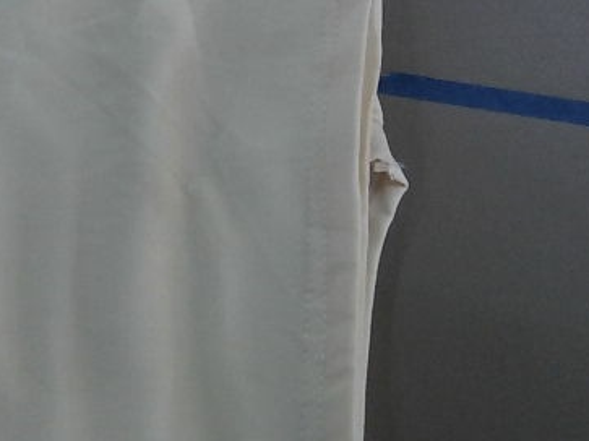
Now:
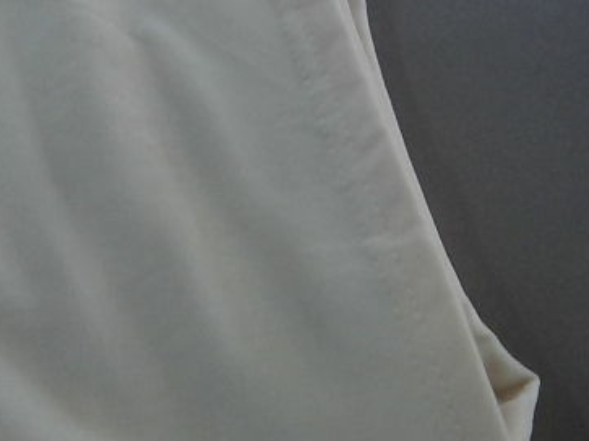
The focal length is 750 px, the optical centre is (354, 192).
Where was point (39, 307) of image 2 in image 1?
[22, 402]
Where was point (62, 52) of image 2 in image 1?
[121, 186]
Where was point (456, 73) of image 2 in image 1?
[430, 337]
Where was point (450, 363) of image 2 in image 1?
out of view
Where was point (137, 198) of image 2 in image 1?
[133, 341]
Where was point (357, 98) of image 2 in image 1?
[341, 328]
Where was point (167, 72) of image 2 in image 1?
[199, 238]
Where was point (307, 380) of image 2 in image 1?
out of view
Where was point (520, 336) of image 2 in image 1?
out of view
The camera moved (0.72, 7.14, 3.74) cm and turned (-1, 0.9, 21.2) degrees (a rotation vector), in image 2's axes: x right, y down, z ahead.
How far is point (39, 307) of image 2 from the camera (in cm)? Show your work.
Match in image 1: (22, 402)
Lens distortion: small
With the camera's turn undone = (22, 402) rotated by (1, -0.9, -21.2) degrees = (106, 497)
Disparity in y = 497 - 307 = 190 px
Pixels from centre = 497 - 192 = 305 px
Depth = (focal length × move down - pixels from centre × move ahead) / disparity = (750 × 7.14 - 305 × 3.74) / 190 = (5355 - 1140.7) / 190 = 4214.3 / 190 = 22.2 cm
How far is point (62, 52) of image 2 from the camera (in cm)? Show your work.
Match in image 1: (121, 186)
Lens distortion: small
With the camera's turn undone = (121, 186) rotated by (1, -0.9, -21.2) degrees = (120, 260)
Disparity in y = 260 - 52 = 208 px
Pixels from centre = 260 - 192 = 68 px
Depth = (focal length × move down - pixels from centre × move ahead) / disparity = (750 × 7.14 - 68 × 3.74) / 208 = (5355 - 254.32) / 208 = 5100.68 / 208 = 24.5 cm
